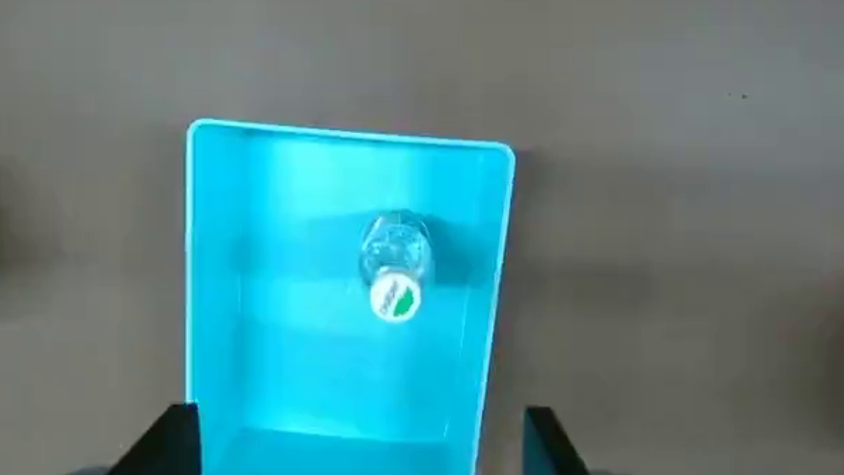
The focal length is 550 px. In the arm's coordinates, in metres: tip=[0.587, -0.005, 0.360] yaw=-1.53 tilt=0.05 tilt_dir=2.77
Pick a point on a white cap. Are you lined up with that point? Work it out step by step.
White cap: at (396, 296)
Spot straight below the gripper: (395, 244)
Offset right in the picture ~ 0.003 m
Offset up in the picture ~ -0.020 m
Picture right, in the arm's axes = (cos(yaw), sin(yaw)) = (cos(-1.53), sin(-1.53)) = (0.041, -0.999)
Picture up, in the arm's axes = (-sin(yaw), cos(yaw)) = (0.999, 0.041)
Move = offset right * picture right + offset up * picture up = 0.003 * (0.041, -0.999) + (-0.020) * (0.999, 0.041) = (-0.020, -0.004) m
Target = tip + move = (0.587, -0.005) + (-0.020, -0.004) = (0.567, -0.009) m
Length of the move = sqrt((-0.020)**2 + (-0.004)**2) = 0.02040 m
Lined up (within 0.02 m)? 0.02040 >= 0.02, so no
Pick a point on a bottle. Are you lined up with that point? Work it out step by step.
Bottle: at (396, 250)
Spot straight below the gripper: (395, 244)
Offset right in the picture ~ 0.001 m
Offset up in the picture ~ -0.003 m
Picture right, in the arm's axes = (cos(yaw), sin(yaw)) = (cos(-1.53), sin(-1.53)) = (0.041, -0.999)
Picture up, in the arm's axes = (-sin(yaw), cos(yaw)) = (0.999, 0.041)
Move = offset right * picture right + offset up * picture up = 0.001 * (0.041, -0.999) + (-0.003) * (0.999, 0.041) = (-0.003, -0.001) m
Target = tip + move = (0.587, -0.005) + (-0.003, -0.001) = (0.584, -0.006) m
Length of the move = sqrt((-0.003)**2 + (-0.001)**2) = 0.003 m
Lined up (within 0.02 m)? 0.003 < 0.02, so yes
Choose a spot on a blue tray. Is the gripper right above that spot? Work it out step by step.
Blue tray: at (337, 409)
Spot straight below the gripper: (395, 244)
Offset right in the picture ~ -0.064 m
Offset up in the picture ~ -0.193 m
Picture right, in the arm's axes = (cos(yaw), sin(yaw)) = (cos(-1.53), sin(-1.53)) = (0.041, -0.999)
Picture up, in the arm's axes = (-sin(yaw), cos(yaw)) = (0.999, 0.041)
Move = offset right * picture right + offset up * picture up = -0.064 * (0.041, -0.999) + (-0.193) * (0.999, 0.041) = (-0.195, 0.056) m
Target = tip + move = (0.587, -0.005) + (-0.195, 0.056) = (0.392, 0.051) m
Length of the move = sqrt((-0.195)**2 + 0.056**2) = 0.203 m
Lined up (within 0.02 m)? 0.203 >= 0.02, so no
